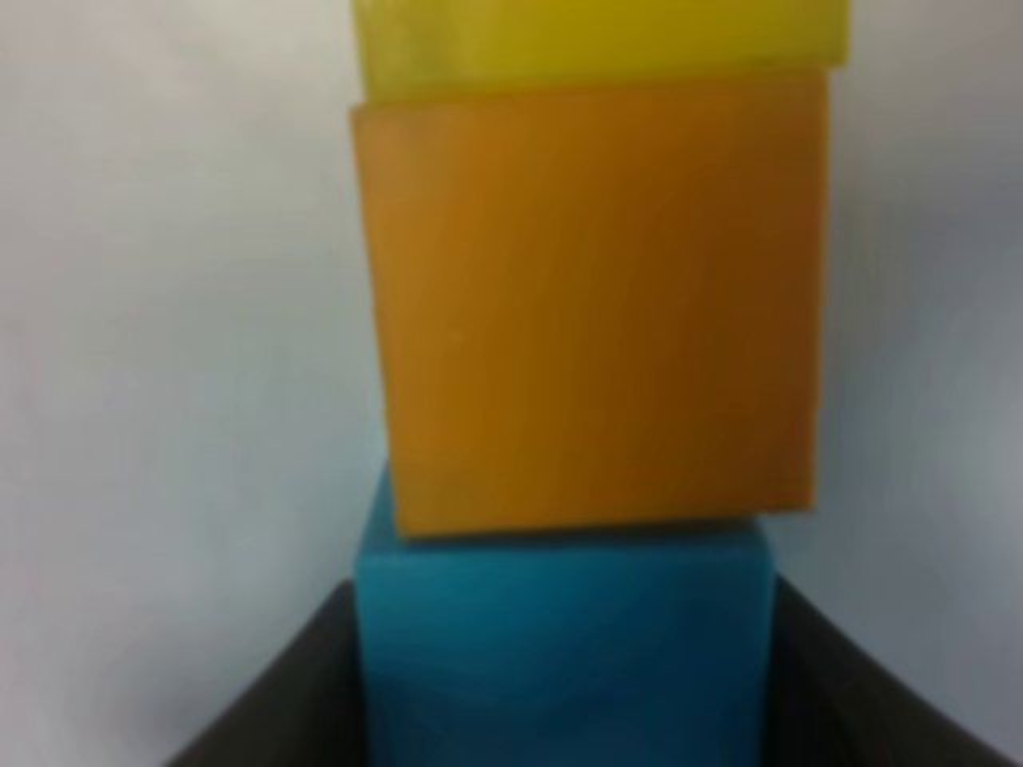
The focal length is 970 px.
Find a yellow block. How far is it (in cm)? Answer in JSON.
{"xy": [600, 32], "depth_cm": 7.7}
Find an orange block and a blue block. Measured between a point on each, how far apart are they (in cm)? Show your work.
Orange block: pixel (590, 306), depth ≈ 8.4 cm
Blue block: pixel (560, 641), depth ≈ 9.7 cm
Gap across the image ≈ 3.3 cm
Depth gap = 9.7 - 8.4 = 1.3 cm
Total distance = √(gap across the image² + depth gap²) = √(3.3² + 1.3²) = 3.5 cm
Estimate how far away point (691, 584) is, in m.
0.096
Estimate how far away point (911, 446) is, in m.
0.127
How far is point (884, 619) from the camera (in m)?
0.105
